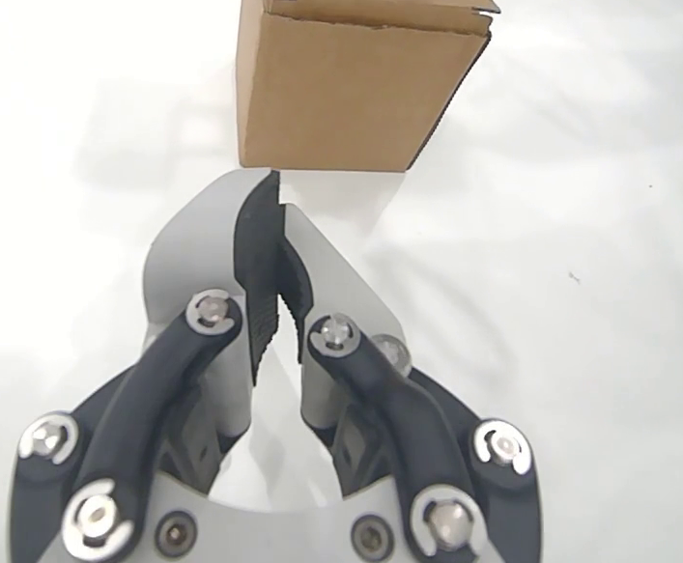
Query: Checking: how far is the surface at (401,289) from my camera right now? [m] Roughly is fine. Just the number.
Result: 0.20
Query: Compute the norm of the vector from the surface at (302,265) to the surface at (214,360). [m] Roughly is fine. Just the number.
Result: 0.03
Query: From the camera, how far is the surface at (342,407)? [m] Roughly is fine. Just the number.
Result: 0.08
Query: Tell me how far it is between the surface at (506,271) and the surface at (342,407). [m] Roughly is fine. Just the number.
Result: 0.16
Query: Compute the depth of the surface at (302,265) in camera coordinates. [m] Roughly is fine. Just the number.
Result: 0.11
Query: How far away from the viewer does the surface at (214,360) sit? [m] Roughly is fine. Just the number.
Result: 0.08
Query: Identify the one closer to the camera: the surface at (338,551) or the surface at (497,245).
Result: surface at (338,551)
